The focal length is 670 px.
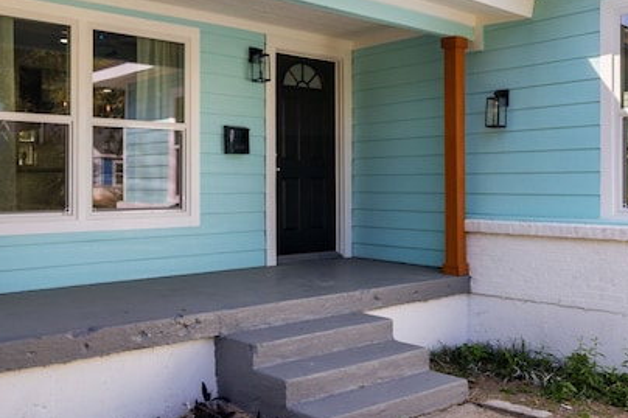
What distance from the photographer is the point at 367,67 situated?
19.4 ft

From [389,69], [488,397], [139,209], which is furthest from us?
[389,69]

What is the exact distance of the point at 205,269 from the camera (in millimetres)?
5047

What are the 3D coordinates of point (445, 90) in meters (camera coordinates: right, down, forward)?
(0.98, -0.88, 4.97)

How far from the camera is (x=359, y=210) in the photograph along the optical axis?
6039 millimetres

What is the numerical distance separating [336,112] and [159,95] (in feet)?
5.92

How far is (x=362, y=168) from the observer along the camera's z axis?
5984 mm

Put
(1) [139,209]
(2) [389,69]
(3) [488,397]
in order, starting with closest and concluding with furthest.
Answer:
(3) [488,397], (1) [139,209], (2) [389,69]

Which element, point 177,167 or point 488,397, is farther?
point 177,167

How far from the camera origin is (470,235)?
503 cm

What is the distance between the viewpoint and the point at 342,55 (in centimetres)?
599

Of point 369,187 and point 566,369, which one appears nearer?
point 566,369

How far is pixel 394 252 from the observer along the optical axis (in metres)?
5.74

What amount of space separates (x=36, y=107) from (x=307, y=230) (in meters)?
2.56

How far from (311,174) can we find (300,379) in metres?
2.90

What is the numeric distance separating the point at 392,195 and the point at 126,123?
2312 millimetres

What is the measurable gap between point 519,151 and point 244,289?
85.7 inches

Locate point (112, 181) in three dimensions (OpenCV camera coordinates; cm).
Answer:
(-140, -20, 460)

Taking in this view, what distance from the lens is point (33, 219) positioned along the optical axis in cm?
419

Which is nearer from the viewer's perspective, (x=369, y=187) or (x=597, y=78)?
(x=597, y=78)

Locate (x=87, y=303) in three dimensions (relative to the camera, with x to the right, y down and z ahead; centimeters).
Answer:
(-128, 53, 375)

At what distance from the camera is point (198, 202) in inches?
197

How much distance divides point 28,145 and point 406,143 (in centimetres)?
295
